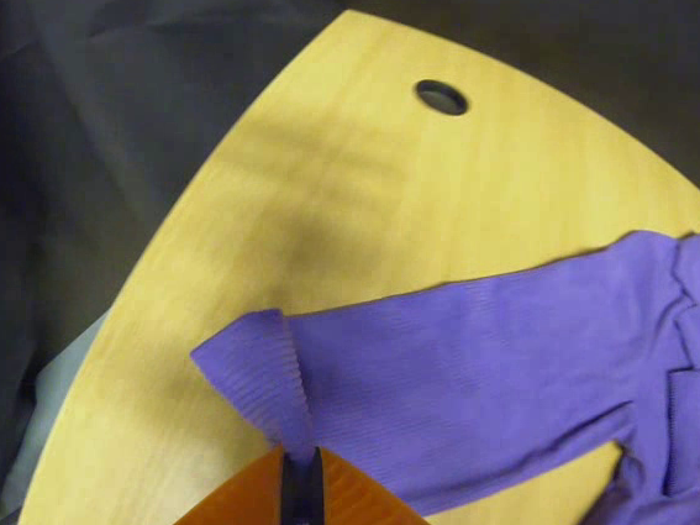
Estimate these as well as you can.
Okay, how far behind the spot at 130,334 does the spot at 545,237 sit? (in centimetres) Format: JSON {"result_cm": 9.6}
what depth is the spot at 480,164 at
(in centimetres) Format: JSON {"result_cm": 31.1}
Measure the spot at 161,458 to the spot at 52,99, straight line. (in centimetres) Format: JSON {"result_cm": 62.2}
The spot at 473,168 and the spot at 115,232: how much farther off is the second one? (in centimetres) Format: JSON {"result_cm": 43.7}
